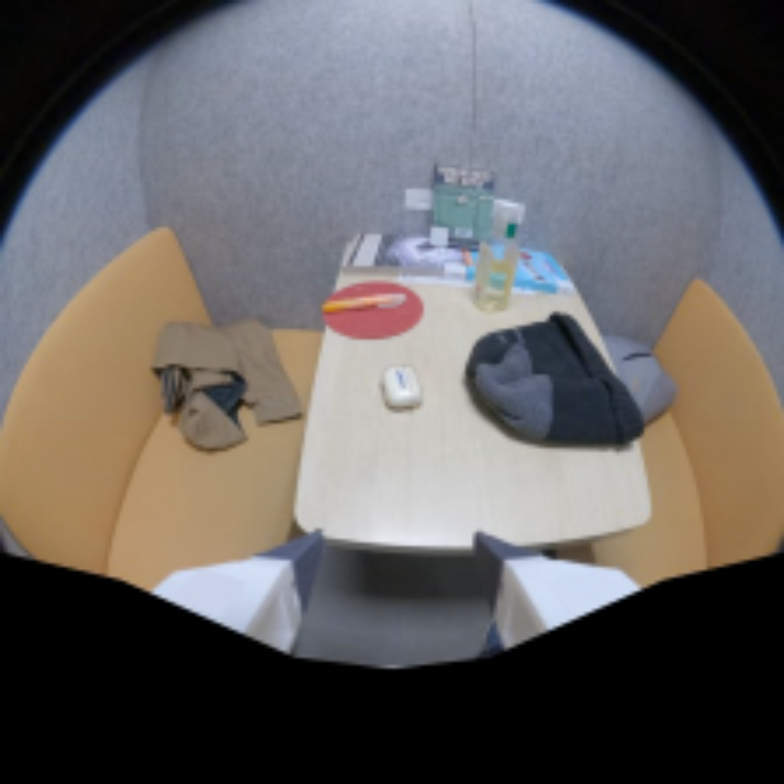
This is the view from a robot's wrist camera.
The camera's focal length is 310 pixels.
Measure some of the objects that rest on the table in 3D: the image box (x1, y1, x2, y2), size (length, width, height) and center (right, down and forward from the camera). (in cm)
- white earbud case: [382, 368, 424, 410]; [5.0, 4.2, 2.5]; [1.1, -0.2, 38.0] cm

